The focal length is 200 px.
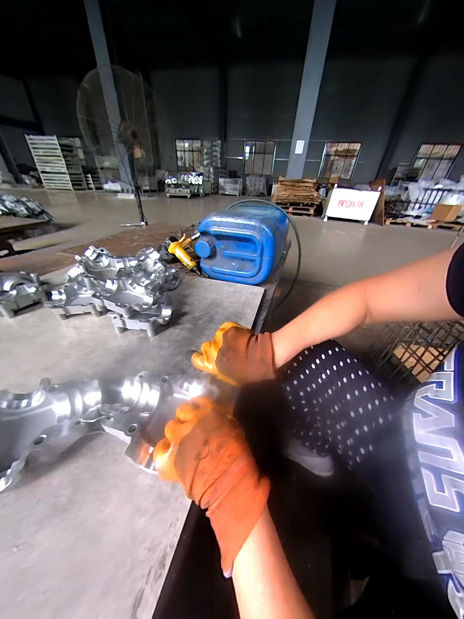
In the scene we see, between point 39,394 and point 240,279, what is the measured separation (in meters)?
0.601

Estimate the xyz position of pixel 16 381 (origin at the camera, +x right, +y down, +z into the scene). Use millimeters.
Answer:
(-389, 130, 362)

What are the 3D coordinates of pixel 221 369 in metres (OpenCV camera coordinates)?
(-0.017, 0.091, 0.305)

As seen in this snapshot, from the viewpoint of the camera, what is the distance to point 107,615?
0.171m

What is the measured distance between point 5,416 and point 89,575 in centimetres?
23.9

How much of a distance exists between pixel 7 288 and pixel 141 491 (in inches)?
26.76

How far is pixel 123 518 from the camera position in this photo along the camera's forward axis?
220 mm

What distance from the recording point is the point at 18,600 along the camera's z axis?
17.7 centimetres

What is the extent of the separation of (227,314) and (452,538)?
483 millimetres

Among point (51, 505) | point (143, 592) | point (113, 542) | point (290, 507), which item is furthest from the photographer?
point (290, 507)

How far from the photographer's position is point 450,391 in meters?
0.193

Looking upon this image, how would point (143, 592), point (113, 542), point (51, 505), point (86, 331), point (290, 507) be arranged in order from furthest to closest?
point (290, 507) → point (86, 331) → point (51, 505) → point (113, 542) → point (143, 592)

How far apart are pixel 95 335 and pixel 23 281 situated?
0.342 m

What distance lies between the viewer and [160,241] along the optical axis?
3.936 feet

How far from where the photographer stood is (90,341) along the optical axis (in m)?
0.455

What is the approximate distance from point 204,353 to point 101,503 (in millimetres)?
209

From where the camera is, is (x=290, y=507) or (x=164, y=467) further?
(x=290, y=507)

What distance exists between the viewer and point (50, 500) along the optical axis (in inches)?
9.08

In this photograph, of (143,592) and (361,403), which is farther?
(361,403)

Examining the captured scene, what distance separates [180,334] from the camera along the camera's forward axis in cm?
48.7

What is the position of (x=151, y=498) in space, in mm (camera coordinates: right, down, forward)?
(-94, 222, 235)

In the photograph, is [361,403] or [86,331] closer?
[361,403]

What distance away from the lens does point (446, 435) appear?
7.18 inches
